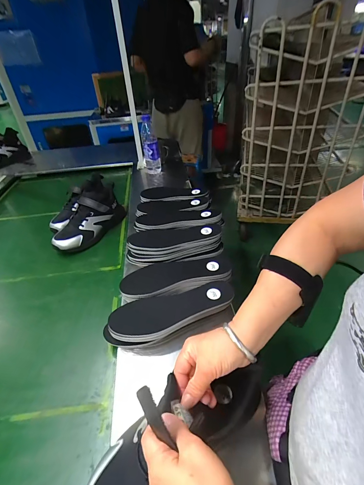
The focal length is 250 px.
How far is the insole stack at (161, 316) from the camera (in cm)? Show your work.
Opposite edges: (103, 336), (233, 296)
Real size across the line of sight ≈ 27.9 cm
Size in the image = √((233 - 103)² + (336 - 296)²) = 136 px
Distance from the camera = focal length × real size / size in the image = 250 × 27.9 / 136 = 51.3 cm
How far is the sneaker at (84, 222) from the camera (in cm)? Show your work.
Opposite edges: (51, 244), (113, 188)
Real size across the line of sight ≈ 25.4 cm
Size in the image = √((113 - 51)² + (244 - 188)²) = 84 px
Distance from the camera = focal length × real size / size in the image = 250 × 25.4 / 84 = 75.6 cm
